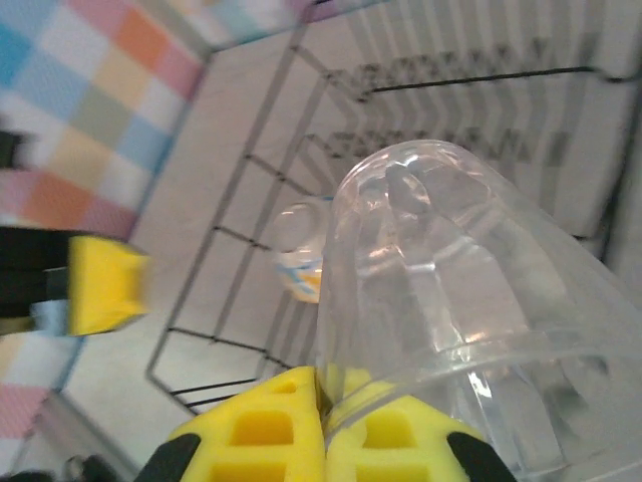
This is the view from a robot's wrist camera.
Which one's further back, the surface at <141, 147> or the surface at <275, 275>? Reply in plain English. I'd go with the surface at <141, 147>.
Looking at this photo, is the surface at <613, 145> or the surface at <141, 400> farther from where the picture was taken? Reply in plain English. The surface at <141, 400> is further.
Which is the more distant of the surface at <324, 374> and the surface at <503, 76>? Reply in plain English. the surface at <503, 76>
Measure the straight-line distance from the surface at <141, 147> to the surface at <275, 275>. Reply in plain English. ~18.6 in
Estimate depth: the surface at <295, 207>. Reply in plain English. Roughly 15.4 in.
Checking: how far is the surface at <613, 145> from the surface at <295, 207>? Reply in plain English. Straight line: 11.0 in.
